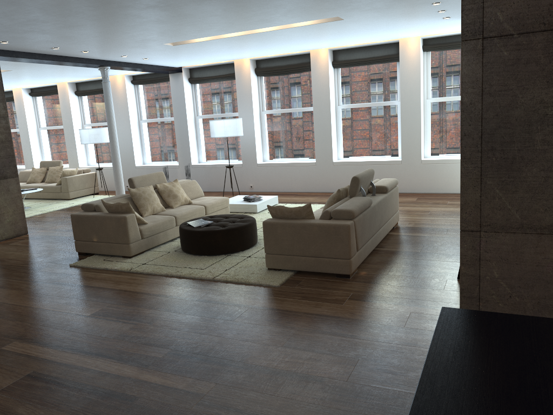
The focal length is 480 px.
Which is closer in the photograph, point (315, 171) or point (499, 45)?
point (499, 45)

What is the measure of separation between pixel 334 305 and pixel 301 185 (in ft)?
21.4

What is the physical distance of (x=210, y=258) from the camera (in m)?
6.01

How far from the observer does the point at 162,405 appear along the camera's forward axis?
2.97 meters

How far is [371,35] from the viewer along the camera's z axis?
334 inches

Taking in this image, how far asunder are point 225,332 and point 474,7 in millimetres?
2912

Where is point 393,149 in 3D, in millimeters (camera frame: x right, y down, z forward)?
(2458, -1204, 10024)

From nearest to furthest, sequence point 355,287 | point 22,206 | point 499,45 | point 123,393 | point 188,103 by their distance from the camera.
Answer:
point 499,45 < point 123,393 < point 355,287 < point 22,206 < point 188,103

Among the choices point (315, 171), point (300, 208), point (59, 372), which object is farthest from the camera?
point (315, 171)

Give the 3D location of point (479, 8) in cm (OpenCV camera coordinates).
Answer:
(102, -100, 241)

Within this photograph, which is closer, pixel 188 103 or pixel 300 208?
pixel 300 208

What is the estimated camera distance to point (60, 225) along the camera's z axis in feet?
29.0

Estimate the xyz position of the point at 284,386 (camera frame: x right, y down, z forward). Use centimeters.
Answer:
(5, 116, 309)

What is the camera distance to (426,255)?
5.59 meters

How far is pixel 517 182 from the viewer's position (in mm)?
2493

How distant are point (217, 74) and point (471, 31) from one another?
31.2 ft

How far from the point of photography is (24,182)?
13042mm

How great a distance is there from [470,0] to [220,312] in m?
3.16

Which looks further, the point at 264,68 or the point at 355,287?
the point at 264,68

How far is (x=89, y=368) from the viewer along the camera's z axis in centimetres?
350

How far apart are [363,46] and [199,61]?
3556 millimetres

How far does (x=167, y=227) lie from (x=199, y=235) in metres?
1.01

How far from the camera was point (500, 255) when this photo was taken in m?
2.60
